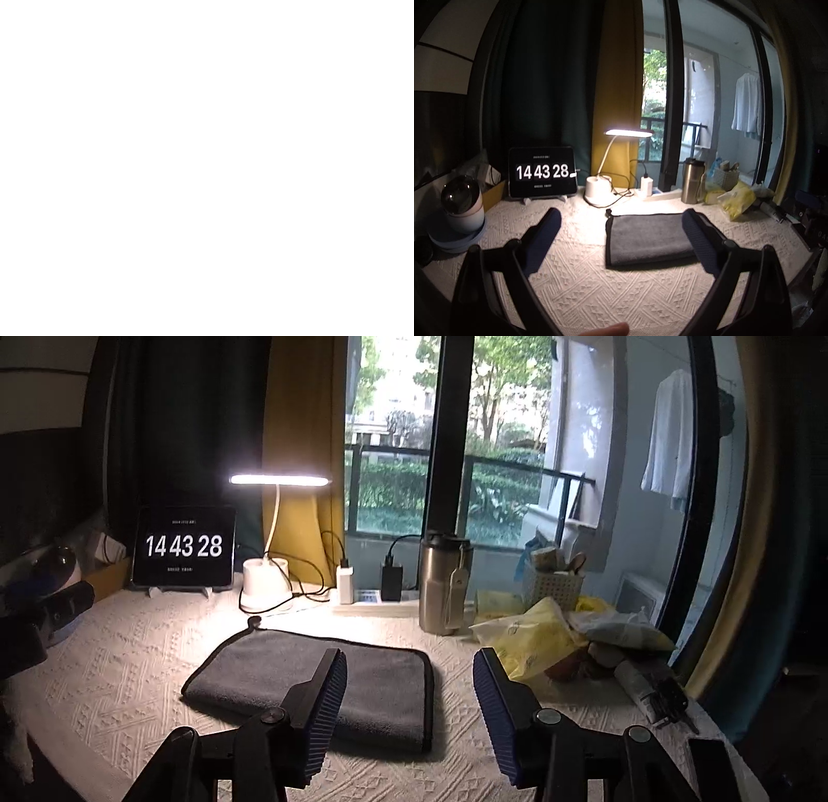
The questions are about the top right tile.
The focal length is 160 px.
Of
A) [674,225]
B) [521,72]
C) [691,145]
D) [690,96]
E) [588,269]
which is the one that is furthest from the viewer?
[690,96]

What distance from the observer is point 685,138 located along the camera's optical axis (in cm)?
252.5

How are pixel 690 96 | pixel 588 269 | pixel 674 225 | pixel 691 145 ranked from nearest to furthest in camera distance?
pixel 588 269 < pixel 674 225 < pixel 691 145 < pixel 690 96

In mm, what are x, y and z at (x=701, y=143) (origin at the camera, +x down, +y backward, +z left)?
(-415, -2389, -1342)

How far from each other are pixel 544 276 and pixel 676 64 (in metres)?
0.90

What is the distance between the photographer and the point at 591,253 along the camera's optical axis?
0.30 metres

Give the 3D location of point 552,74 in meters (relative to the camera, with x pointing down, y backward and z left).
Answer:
(-0.339, -0.469, 0.250)

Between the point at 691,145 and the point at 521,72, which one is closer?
the point at 521,72

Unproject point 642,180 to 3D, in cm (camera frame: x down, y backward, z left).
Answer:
(4.5, -56.6, -7.8)

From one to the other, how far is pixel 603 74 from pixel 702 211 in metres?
0.58

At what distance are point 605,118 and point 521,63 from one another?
0.42 m

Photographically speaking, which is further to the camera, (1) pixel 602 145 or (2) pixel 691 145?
(2) pixel 691 145

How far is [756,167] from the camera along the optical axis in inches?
36.03

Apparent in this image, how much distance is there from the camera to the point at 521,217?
1.224 ft

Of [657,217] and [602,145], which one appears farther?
[602,145]

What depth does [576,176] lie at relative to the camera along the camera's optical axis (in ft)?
2.03

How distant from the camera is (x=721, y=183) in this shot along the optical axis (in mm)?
594

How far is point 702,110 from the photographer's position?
229.2 cm

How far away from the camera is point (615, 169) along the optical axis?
590mm

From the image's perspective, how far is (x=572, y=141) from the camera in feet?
1.88

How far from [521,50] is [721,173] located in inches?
38.26

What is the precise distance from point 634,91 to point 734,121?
1895mm

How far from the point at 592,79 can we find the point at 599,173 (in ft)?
1.12
